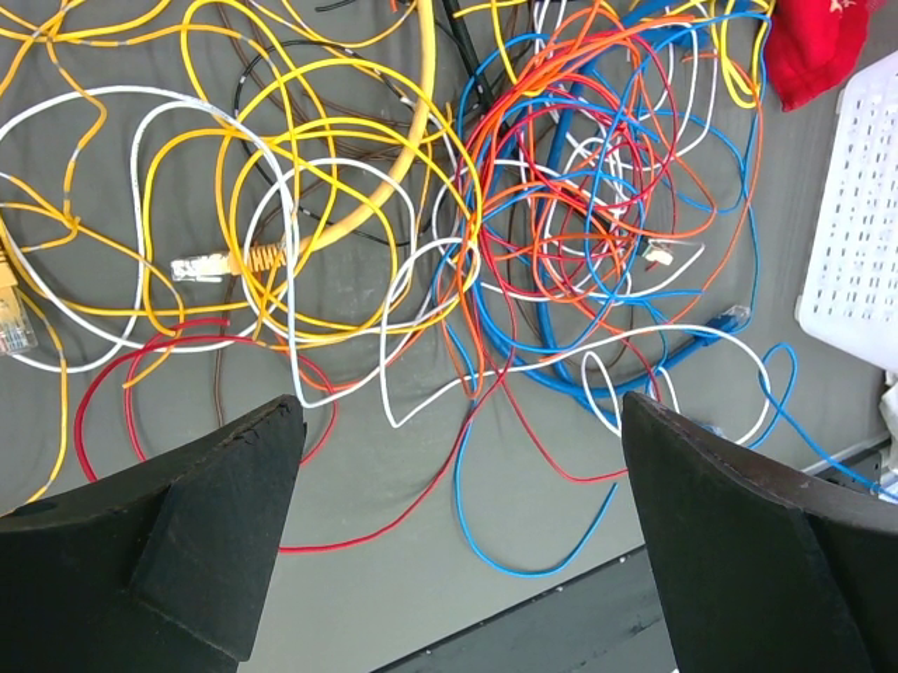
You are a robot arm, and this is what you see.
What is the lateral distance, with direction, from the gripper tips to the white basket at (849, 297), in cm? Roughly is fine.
Looks like 27 cm right.
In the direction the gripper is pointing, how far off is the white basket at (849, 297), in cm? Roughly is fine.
18 cm forward.
